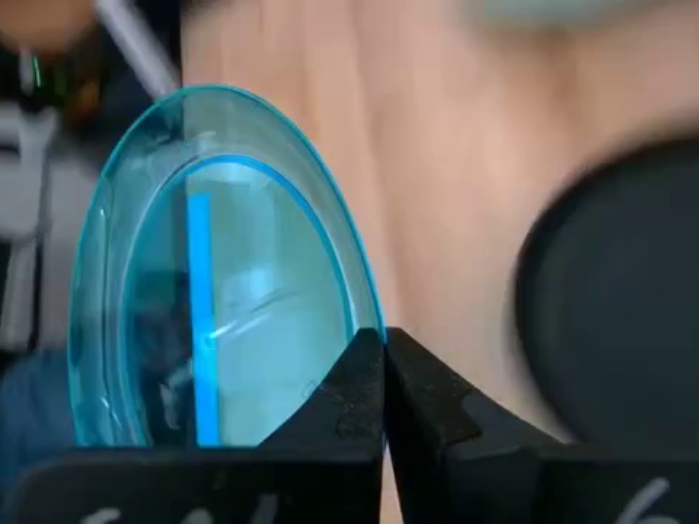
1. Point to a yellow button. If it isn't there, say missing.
missing
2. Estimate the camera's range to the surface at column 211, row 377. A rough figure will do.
Looks like 15 cm.
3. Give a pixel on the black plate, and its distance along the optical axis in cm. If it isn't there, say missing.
column 679, row 291, 24 cm
